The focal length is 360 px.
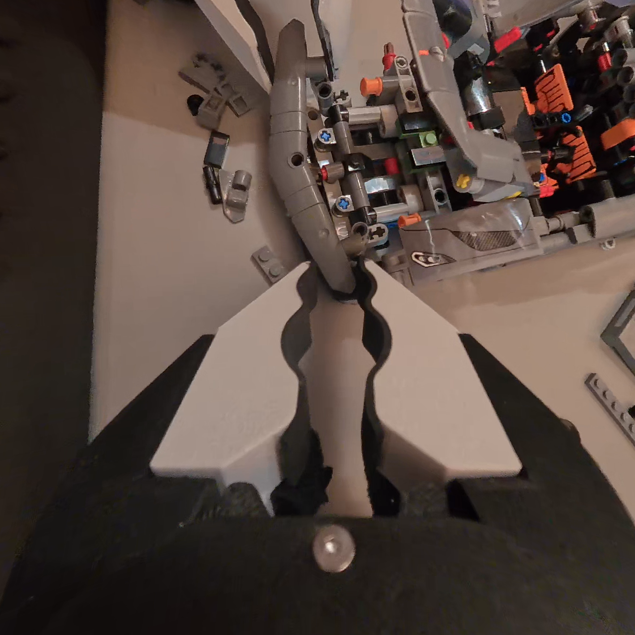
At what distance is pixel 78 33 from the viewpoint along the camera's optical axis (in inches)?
5.64

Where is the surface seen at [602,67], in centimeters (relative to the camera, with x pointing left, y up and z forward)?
(-12.7, 11.1, 14.7)

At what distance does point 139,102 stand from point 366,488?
0.650 ft

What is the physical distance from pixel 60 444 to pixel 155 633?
0.367 ft

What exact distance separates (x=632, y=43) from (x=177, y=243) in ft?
0.706

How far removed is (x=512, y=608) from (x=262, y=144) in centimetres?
17.8

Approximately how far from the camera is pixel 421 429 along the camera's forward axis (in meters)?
0.070

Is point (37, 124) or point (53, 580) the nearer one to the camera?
point (53, 580)

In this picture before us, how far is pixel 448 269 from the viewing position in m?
0.137

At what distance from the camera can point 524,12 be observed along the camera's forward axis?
0.148 metres

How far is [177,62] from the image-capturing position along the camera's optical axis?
0.164m

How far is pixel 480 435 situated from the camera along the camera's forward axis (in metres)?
0.069

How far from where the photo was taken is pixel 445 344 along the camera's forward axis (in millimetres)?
90

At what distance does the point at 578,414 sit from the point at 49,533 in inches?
8.86

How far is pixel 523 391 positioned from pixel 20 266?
0.520ft

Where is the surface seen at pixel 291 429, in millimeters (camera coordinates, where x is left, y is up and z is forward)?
(5, -22, 72)

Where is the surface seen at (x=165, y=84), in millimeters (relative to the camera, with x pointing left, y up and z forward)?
(68, 106, 162)

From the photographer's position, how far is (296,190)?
0.143 meters

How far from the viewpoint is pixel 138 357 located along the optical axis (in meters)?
0.151
